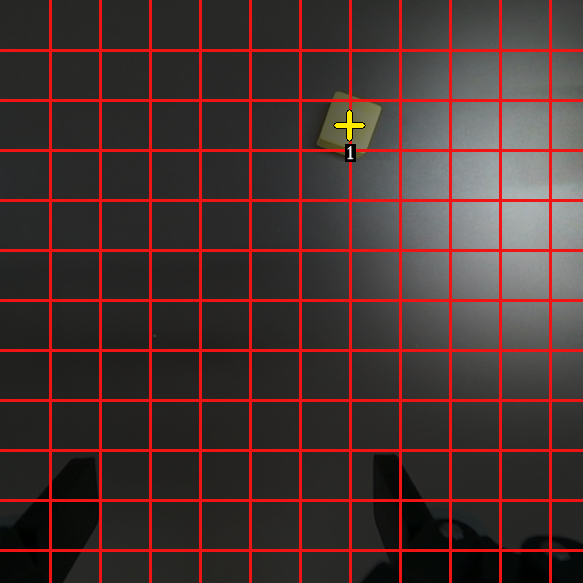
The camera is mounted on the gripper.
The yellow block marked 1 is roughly 5.2 centimeters across.
